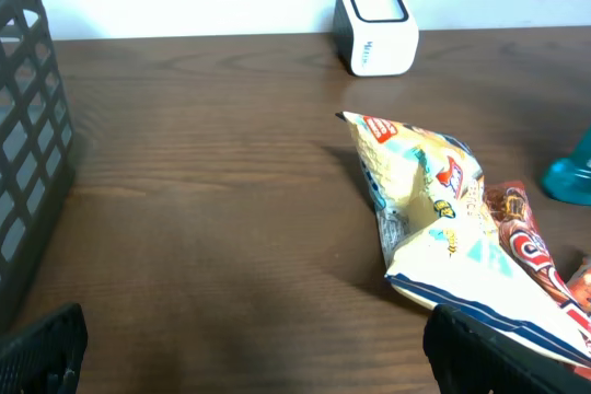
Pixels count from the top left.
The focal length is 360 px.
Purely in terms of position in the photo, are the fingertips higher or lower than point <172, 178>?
Lower.
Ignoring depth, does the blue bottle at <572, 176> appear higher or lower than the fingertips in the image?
Higher.
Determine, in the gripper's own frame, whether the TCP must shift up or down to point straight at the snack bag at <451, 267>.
Down.
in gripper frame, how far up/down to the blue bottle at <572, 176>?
1.8 inches down.
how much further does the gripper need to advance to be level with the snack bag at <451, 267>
About 3.1 inches.
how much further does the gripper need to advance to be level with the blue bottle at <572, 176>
About 8.4 inches.
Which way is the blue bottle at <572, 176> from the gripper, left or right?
Right.
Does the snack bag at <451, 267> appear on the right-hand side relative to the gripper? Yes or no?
Yes.
